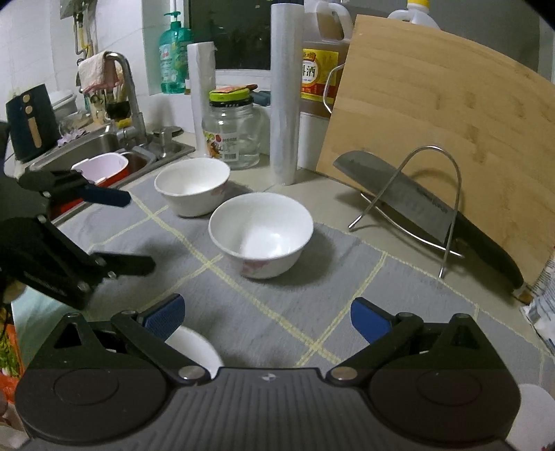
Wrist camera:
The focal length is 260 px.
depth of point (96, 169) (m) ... 0.549
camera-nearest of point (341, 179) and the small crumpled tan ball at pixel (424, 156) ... Can't see any small crumpled tan ball.
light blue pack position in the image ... No light blue pack visible.
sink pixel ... (104, 146)
